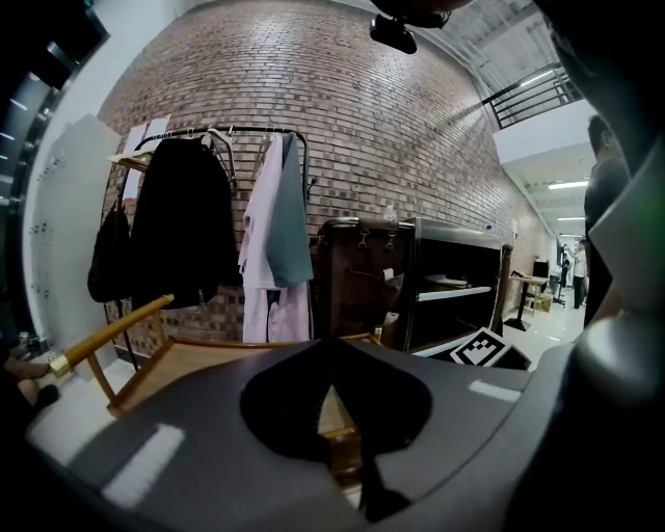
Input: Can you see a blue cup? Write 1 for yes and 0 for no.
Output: 0
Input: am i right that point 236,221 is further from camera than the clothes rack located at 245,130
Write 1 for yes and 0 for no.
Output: 1
